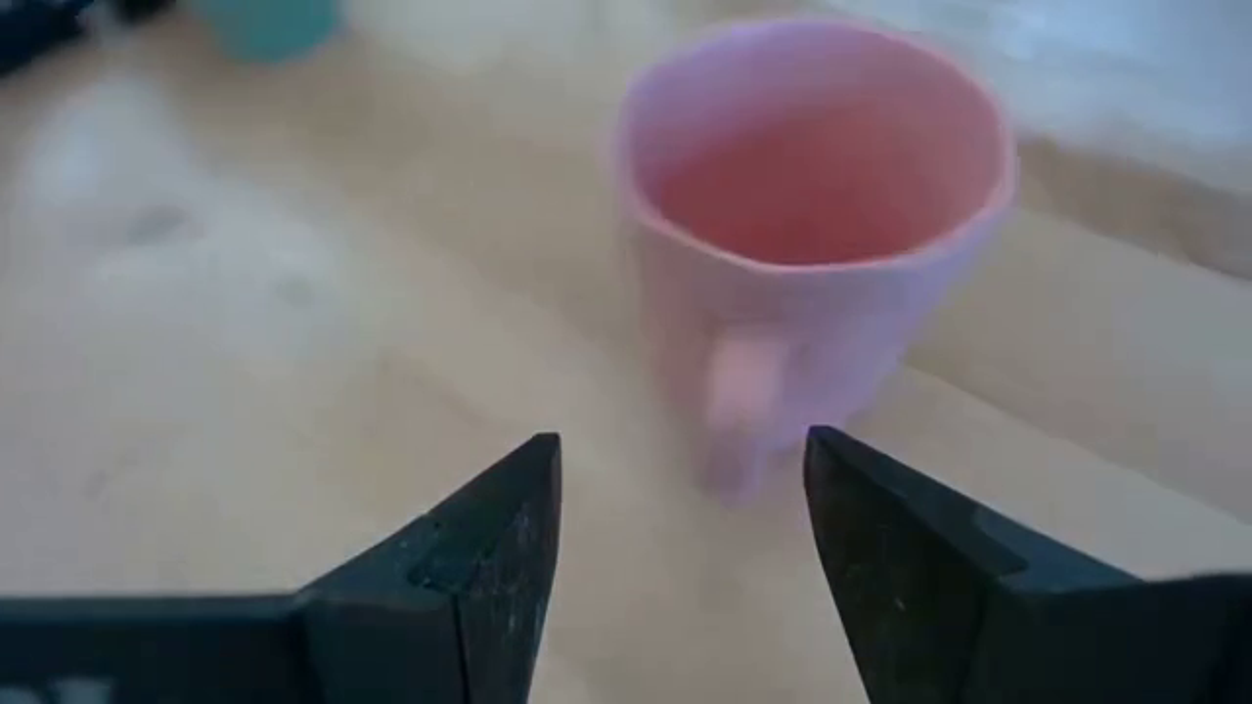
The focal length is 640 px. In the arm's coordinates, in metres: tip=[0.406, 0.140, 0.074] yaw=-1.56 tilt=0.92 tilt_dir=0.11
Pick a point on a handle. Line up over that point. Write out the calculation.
Handle: at (750, 349)
Going straight down, the gripper lands at: (699, 574)
Gap right in the picture ≈ 0.015 m
Gap up in the picture ≈ 0.034 m
Picture right, in the arm's axes = (cos(yaw), sin(yaw)) = (cos(-1.56), sin(-1.56)) = (0.011, -1.000)
Picture up, in the arm's axes = (-sin(yaw), cos(yaw)) = (1.000, 0.011)
Move = gap right × picture right + gap up × picture up = 0.015 × (0.011, -1.000) + 0.034 × (1.000, 0.011) = (0.034, -0.015) m
Target = tip + move = (0.406, 0.140) + (0.034, -0.015) = (0.440, 0.125) m
Length of the move = √(0.034² + (-0.015)²) = 0.037 m
Lined up before moving (within 0.02 m)? 0.037 ≥ 0.02, so no
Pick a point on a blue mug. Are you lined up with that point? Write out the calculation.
Blue mug: at (267, 30)
Going straight down, the gripper lands at: (699, 574)
Gap right in the picture ≈ -0.222 m
Gap up in the picture ≈ 0.295 m
Picture right, in the arm's axes = (cos(yaw), sin(yaw)) = (cos(-1.56), sin(-1.56)) = (0.011, -1.000)
Picture up, in the arm's axes = (-sin(yaw), cos(yaw)) = (1.000, 0.011)
Move = gap right × picture right + gap up × picture up = -0.222 × (0.011, -1.000) + 0.295 × (1.000, 0.011) = (0.293, 0.225) m
Target = tip + move = (0.406, 0.140) + (0.293, 0.225) = (0.699, 0.365) m
Length of the move = √(0.293² + 0.225²) = 0.369 m
Lined up (within 0.02 m)? 0.369 ≥ 0.02, so no
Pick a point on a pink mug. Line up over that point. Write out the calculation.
Pink mug: at (818, 155)
Going straight down, the gripper lands at: (699, 574)
Gap right in the picture ≈ 0.043 m
Gap up in the picture ≈ 0.106 m
Picture right, in the arm's axes = (cos(yaw), sin(yaw)) = (cos(-1.56), sin(-1.56)) = (0.011, -1.000)
Picture up, in the arm's axes = (-sin(yaw), cos(yaw)) = (1.000, 0.011)
Move = gap right × picture right + gap up × picture up = 0.043 × (0.011, -1.000) + 0.106 × (1.000, 0.011) = (0.106, -0.042) m
Target = tip + move = (0.406, 0.140) + (0.106, -0.042) = (0.512, 0.098) m
Length of the move = √(0.106² + (-0.042)²) = 0.114 m
Lined up before moving (within 0.02 m)? 0.114 ≥ 0.02, so no
